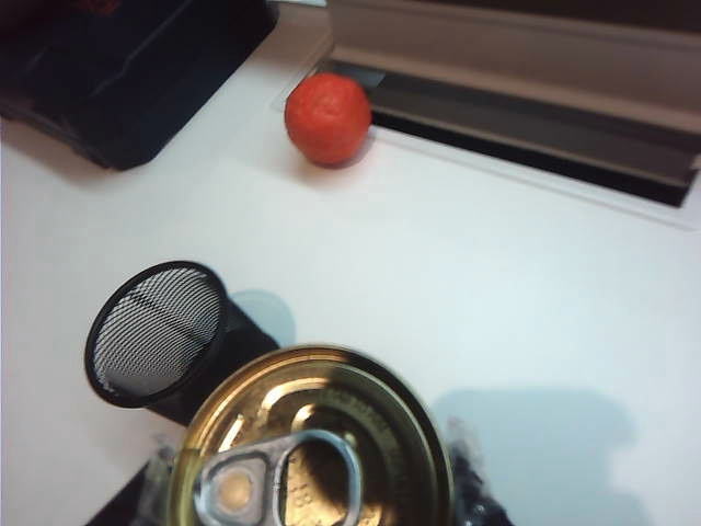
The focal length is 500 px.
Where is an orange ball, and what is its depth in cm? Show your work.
Position in the image: (326, 109)
Opposite edges: (328, 73), (328, 163)
Apparent size = 163 − 73 = 90 px
True size ≈ 7.3 cm
Depth = focal length × true size / apparent size = 500 × 7.3 / 90 = 40.6 cm
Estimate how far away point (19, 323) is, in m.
0.468
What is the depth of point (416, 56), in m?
0.492
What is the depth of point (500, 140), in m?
0.416
